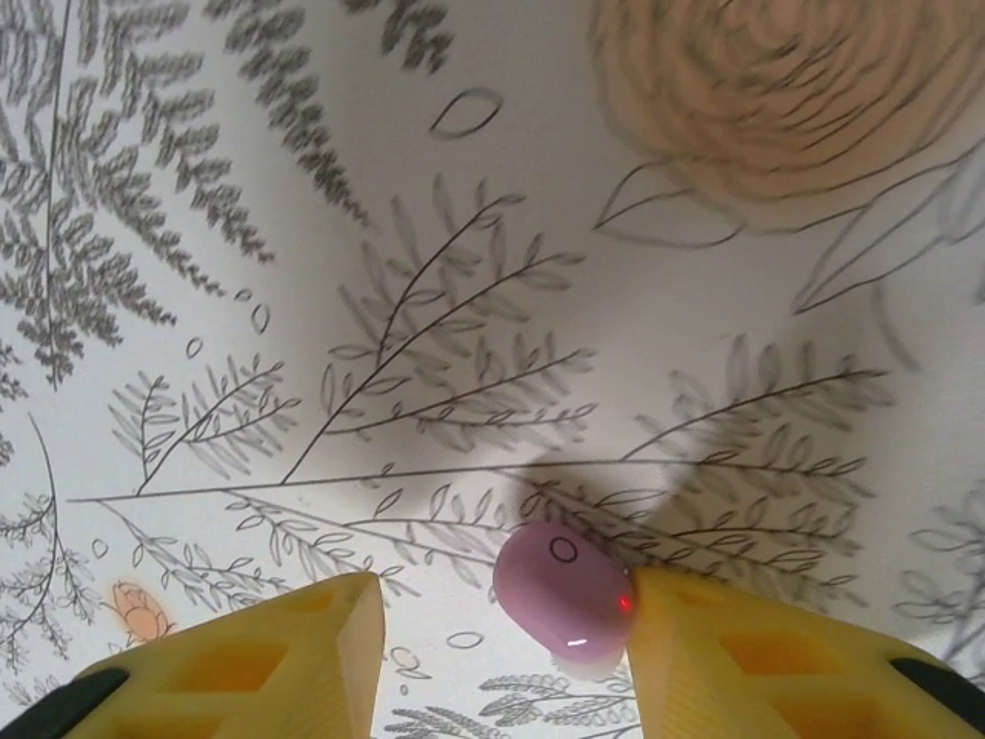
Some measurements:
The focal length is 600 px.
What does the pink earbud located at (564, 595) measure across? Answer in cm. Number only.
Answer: 2.3
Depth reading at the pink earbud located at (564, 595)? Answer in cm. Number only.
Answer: 8.6
